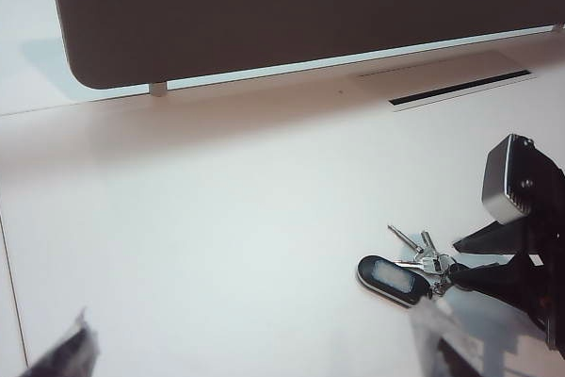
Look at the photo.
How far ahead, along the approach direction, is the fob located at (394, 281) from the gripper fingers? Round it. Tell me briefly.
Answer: Around 23 cm forward.
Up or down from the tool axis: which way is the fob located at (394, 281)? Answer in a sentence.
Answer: Move the gripper down.
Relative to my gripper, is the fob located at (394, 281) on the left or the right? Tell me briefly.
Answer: The fob located at (394, 281)? right.
